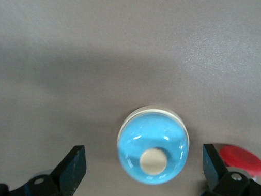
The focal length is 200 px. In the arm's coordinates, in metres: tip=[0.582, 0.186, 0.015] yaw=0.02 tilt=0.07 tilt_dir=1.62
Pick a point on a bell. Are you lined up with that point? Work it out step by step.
Bell: pixel (153, 144)
Where the gripper would land: (144, 148)
Error right in the image ≈ 0.008 m
Error up in the image ≈ 0.011 m
Image right, in the arm's axes = (cos(yaw), sin(yaw)) = (cos(0.02), sin(0.02)) = (1.000, 0.020)
Image up, in the arm's axes = (-sin(yaw), cos(yaw)) = (-0.020, 1.000)
Move = error right × image right + error up × image up = 0.008 × (1.000, 0.020) + 0.011 × (-0.020, 1.000) = (0.008, 0.011) m
Target = tip + move = (0.582, 0.186) + (0.008, 0.011) = (0.590, 0.197) m
Distance to move = √(0.008² + 0.011²) = 0.014 m
Lined up (within 0.02 m)? 0.014 < 0.02, so yes
